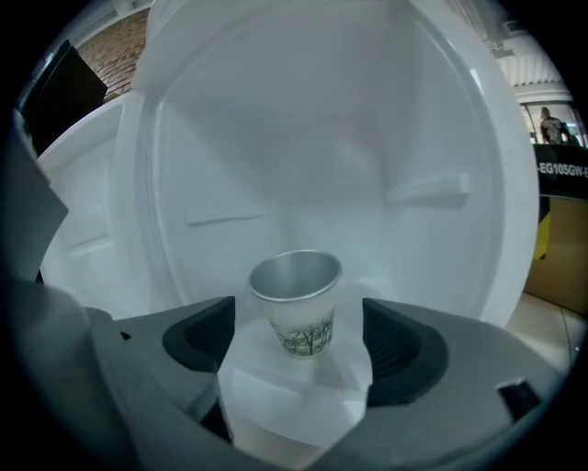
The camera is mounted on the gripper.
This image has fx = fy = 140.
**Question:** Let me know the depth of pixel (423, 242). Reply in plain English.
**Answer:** Pixel (423, 242) sits about 15.5 centimetres away.

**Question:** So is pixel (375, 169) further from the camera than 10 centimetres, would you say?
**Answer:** yes

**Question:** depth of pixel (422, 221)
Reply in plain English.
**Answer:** It's roughly 15.2 centimetres from the lens.

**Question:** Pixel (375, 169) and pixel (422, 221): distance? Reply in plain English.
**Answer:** That's roughly 10.0 centimetres.

